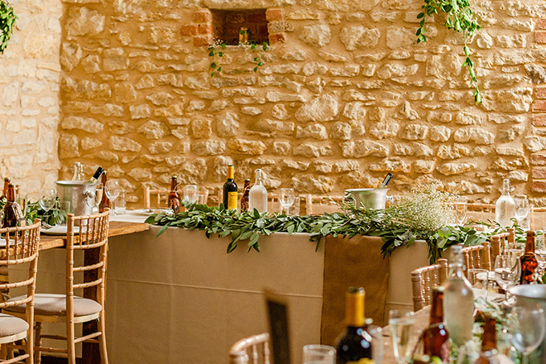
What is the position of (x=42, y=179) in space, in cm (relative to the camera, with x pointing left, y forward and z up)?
(180, 811, 2)

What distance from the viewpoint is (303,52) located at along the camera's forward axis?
305 inches

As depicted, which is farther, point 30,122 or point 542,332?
point 30,122

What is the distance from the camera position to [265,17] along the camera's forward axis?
26.4 feet

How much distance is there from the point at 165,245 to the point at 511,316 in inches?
131

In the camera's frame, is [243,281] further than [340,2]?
No

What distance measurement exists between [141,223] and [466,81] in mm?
2906

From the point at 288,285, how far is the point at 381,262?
548 millimetres

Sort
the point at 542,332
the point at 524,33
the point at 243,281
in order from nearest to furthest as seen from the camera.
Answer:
the point at 542,332
the point at 243,281
the point at 524,33

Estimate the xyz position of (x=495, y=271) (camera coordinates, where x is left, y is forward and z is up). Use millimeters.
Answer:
(-726, 3393, -294)

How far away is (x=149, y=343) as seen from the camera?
573 cm

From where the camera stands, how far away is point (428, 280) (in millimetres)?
4014

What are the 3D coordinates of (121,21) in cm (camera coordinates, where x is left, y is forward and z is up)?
(119, 816, 125)

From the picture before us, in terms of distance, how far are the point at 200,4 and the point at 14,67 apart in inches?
58.1

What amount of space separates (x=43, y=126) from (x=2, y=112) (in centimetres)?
64

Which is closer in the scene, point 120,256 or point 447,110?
point 120,256

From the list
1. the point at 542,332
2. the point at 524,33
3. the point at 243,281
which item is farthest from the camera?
the point at 524,33

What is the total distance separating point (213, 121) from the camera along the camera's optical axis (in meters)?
8.00

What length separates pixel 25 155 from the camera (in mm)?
7851

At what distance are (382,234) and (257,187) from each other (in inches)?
44.4

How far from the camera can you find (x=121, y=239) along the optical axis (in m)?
5.71

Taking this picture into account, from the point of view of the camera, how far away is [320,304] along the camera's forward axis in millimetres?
5349

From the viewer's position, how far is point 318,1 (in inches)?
303
